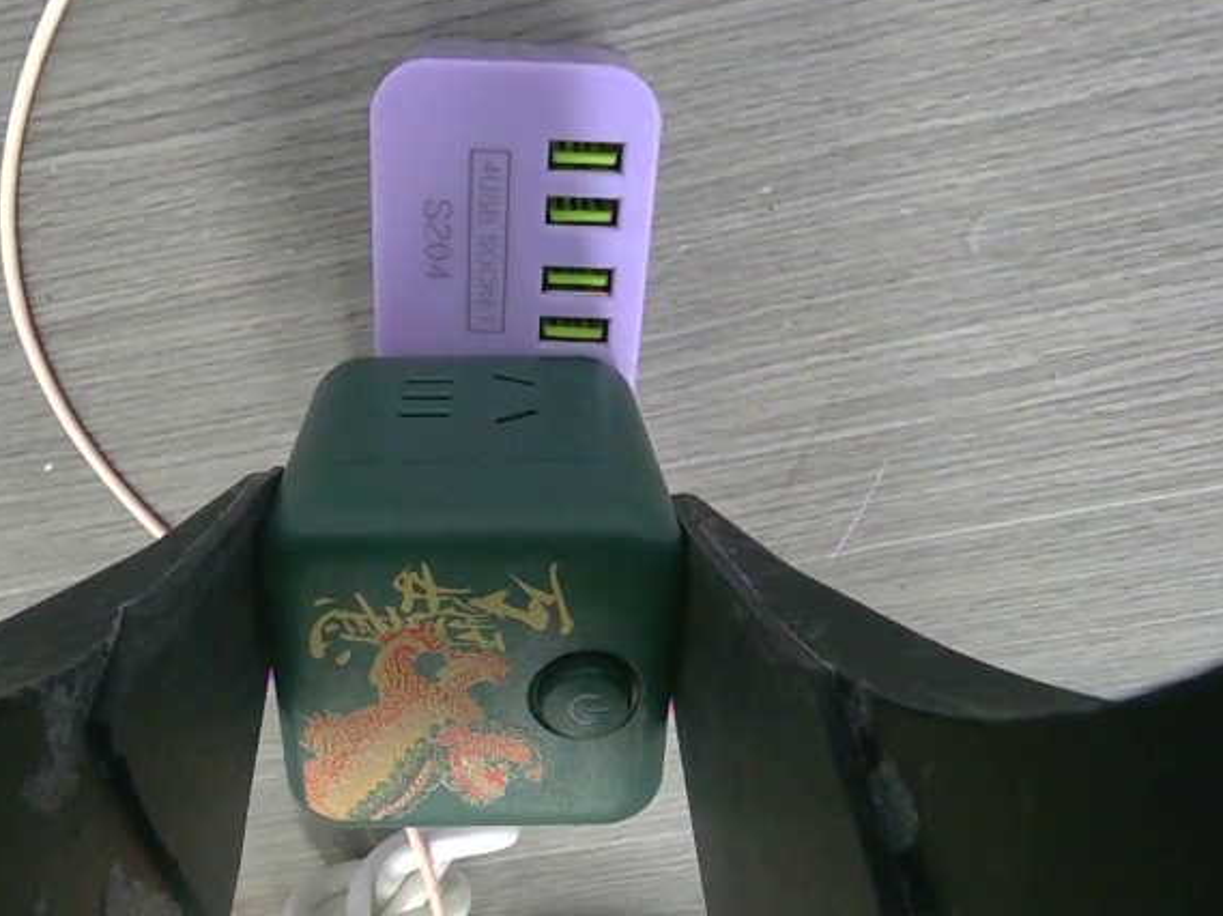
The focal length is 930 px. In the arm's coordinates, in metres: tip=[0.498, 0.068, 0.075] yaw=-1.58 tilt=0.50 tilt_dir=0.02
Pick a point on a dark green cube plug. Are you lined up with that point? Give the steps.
Dark green cube plug: pixel (473, 530)
Where the gripper would land: (473, 507)
Error right in the picture ≈ 0.001 m
Error up in the picture ≈ 0.012 m (measured parallel to the ground, though from here the point appears below the landing spot)
Picture right, in the arm's axes = (cos(yaw), sin(yaw)) = (cos(-1.58), sin(-1.58)) = (-0.009, -1.000)
Picture up, in the arm's axes = (-sin(yaw), cos(yaw)) = (1.000, -0.009)
Move = error right × picture right + error up × picture up = 0.001 × (-0.009, -1.000) + 0.012 × (1.000, -0.009) = (0.012, -0.001) m
Target = tip + move = (0.498, 0.068) + (0.012, -0.001) = (0.510, 0.067) m
Distance to move = √(0.012² + (-0.001)²) = 0.012 m
Lined up (within 0.02 m)? 0.012 < 0.02, so yes
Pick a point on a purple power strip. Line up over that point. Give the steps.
Purple power strip: pixel (512, 207)
Where the gripper would land: (473, 507)
Error right in the picture ≈ 0.006 m
Error up in the picture ≈ 0.044 m
Picture right, in the arm's axes = (cos(yaw), sin(yaw)) = (cos(-1.58), sin(-1.58)) = (-0.009, -1.000)
Picture up, in the arm's axes = (-sin(yaw), cos(yaw)) = (1.000, -0.009)
Move = error right × picture right + error up × picture up = 0.006 × (-0.009, -1.000) + 0.044 × (1.000, -0.009) = (0.044, -0.006) m
Target = tip + move = (0.498, 0.068) + (0.044, -0.006) = (0.542, 0.062) m
Distance to move = √(0.044² + (-0.006)²) = 0.044 m
Lined up to begin with (within 0.02 m)? 0.044 ≥ 0.02, so no
